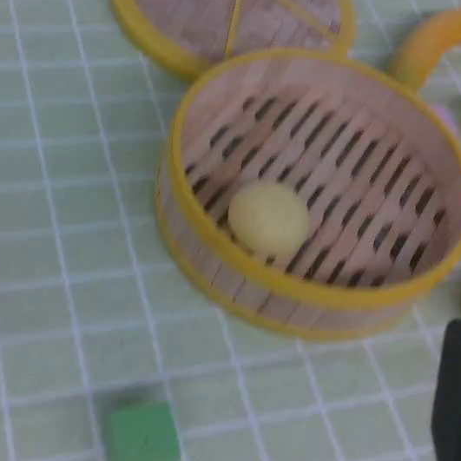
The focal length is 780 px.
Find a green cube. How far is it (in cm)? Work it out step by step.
Location: (142, 438)
Opposite edges: (107, 446), (177, 436)
Span in pixels = √((177 − 107)² + (446 − 436)²) = 71 px
Physical span ≈ 3.9 cm
Distance = focal length × physical span / span in pixels = 780 × 3.9 / 71 = 42.8 cm
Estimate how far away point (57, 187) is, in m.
0.56
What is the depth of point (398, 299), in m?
0.49
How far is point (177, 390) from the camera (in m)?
0.49
